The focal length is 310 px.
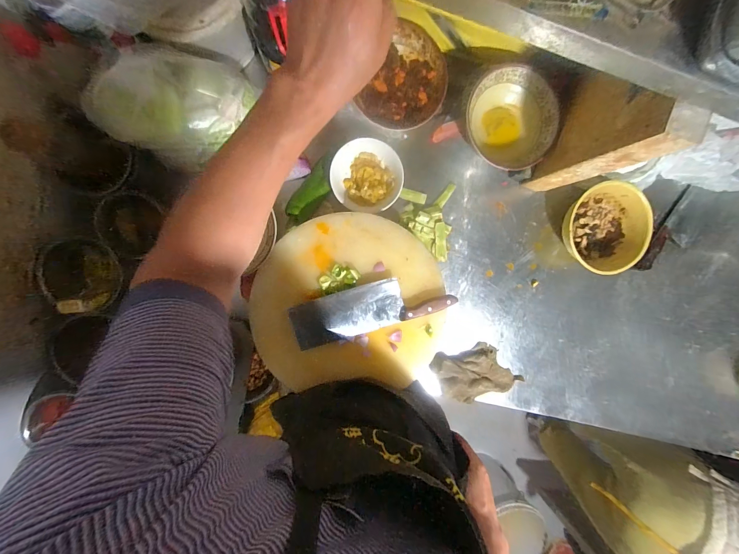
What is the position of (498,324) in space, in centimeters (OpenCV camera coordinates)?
(31.4, 11.6, 76.5)

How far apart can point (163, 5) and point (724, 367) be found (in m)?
1.44

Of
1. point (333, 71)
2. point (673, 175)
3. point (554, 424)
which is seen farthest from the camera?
point (554, 424)

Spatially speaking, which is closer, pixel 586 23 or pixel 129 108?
pixel 586 23

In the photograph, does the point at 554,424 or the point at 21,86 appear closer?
the point at 21,86

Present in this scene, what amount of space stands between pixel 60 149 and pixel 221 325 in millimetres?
528

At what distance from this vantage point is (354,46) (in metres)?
0.28

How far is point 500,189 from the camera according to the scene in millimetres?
729

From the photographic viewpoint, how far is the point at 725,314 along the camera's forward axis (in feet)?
2.74

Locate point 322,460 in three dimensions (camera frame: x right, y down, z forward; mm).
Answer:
(-74, 291, 497)

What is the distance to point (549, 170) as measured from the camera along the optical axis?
2.046 feet

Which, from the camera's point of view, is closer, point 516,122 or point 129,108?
point 129,108

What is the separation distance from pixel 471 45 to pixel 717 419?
1.12 metres

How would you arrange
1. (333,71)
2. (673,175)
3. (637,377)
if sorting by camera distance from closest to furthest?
1. (333,71)
2. (673,175)
3. (637,377)

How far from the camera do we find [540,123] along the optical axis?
0.65 metres

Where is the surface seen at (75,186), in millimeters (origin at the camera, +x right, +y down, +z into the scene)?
(-542, -166, 578)

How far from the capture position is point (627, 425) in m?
0.81

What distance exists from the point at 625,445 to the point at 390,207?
3.456 feet

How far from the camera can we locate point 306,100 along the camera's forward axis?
0.30 meters

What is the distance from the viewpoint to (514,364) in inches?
30.85

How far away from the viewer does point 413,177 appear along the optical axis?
2.358 feet

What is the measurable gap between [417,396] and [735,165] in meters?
0.87

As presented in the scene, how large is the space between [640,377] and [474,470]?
599 millimetres
